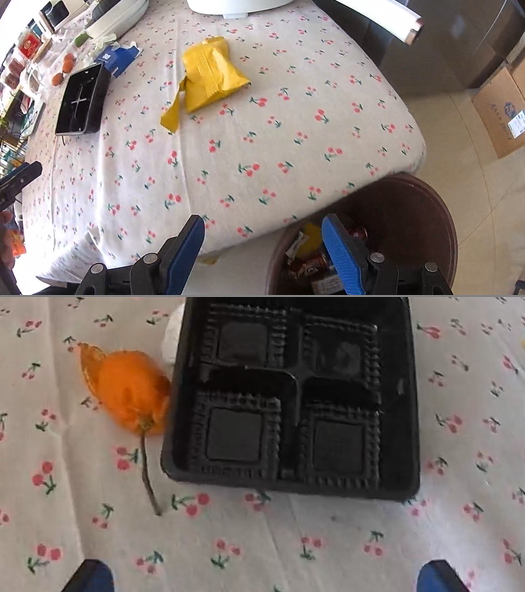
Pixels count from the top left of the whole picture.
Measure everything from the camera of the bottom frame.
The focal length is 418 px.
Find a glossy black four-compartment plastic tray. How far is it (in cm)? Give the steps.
Location: (292, 380)
Edge pixels: (174, 366), (417, 395)
Size in the image = √((417 - 174)² + (395 - 366)²) = 245 px
Physical size ≈ 11.3 cm
Distance = focal length · physical size / size in the image = 418 · 11.3 / 245 = 19.3 cm
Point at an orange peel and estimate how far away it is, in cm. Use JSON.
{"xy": [129, 390], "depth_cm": 19.1}
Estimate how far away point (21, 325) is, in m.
0.229
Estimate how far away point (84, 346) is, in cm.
21.2
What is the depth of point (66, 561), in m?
0.172
